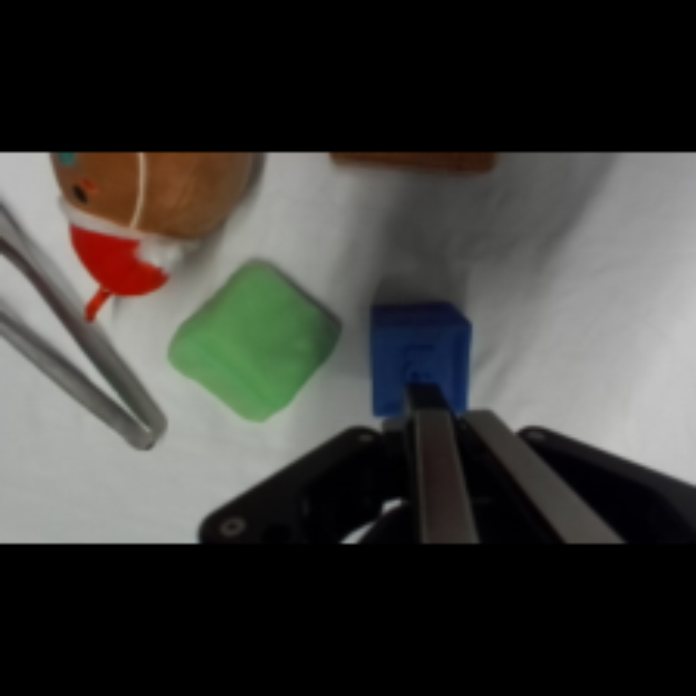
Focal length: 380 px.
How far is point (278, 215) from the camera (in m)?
0.240
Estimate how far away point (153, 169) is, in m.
0.165
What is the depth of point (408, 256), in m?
0.246
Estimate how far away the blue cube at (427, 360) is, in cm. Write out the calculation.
Physical size ≈ 5.5 cm
Edge pixels: (371, 360), (467, 360)
Apparent size = 467 − 371 = 96 px
Depth = focal length × physical size / apparent size = 380 × 5.5 / 96 = 21.8 cm
